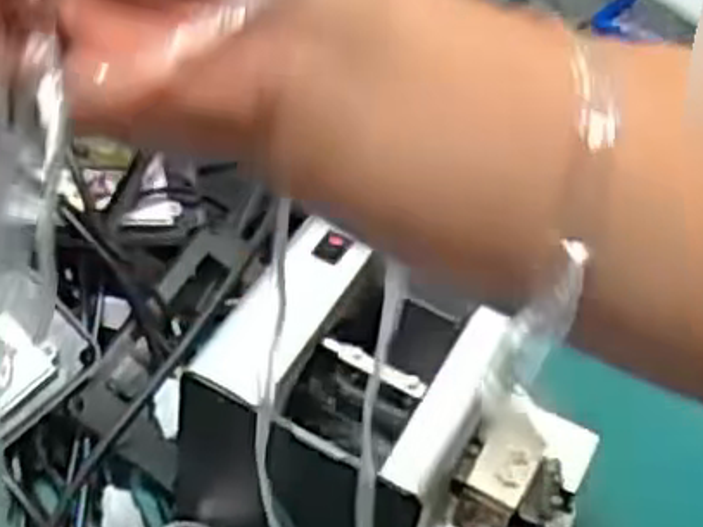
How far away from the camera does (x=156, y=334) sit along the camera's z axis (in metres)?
0.666

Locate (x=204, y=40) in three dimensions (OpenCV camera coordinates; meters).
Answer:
(-0.036, -0.055, 0.276)

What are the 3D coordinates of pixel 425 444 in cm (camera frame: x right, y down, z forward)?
(3.2, 7.9, 52.2)

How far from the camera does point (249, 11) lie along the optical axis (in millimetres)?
277

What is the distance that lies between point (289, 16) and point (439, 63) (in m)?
0.046

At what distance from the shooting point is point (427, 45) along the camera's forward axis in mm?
302

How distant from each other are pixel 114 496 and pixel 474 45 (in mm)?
397

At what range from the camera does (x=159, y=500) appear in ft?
2.081

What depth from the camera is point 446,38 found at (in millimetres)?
306

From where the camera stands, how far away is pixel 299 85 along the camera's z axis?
287 millimetres

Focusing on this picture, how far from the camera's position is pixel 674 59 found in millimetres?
353

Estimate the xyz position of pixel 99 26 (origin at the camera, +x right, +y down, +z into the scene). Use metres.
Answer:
(-0.067, -0.062, 0.292)

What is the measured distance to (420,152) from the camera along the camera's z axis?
30.6cm

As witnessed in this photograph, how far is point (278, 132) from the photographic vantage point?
0.293 m

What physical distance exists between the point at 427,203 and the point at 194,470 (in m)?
0.342
